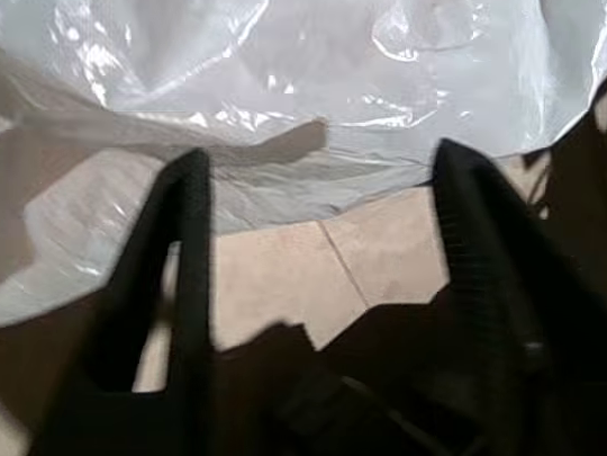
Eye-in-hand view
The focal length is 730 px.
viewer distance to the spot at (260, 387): 22.8 in
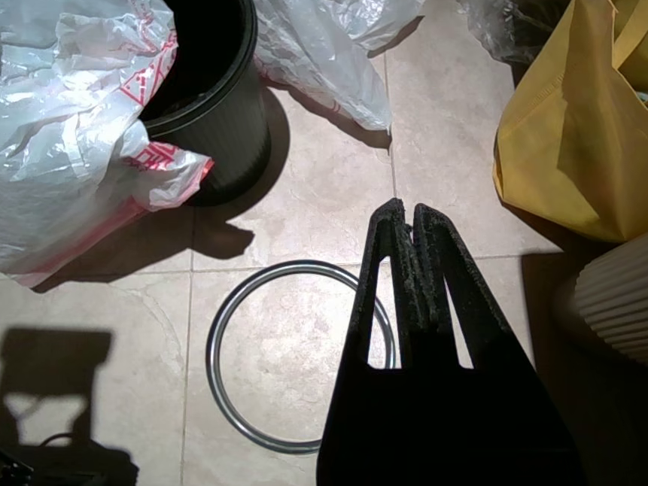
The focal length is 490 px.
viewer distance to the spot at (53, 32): 18.6 in
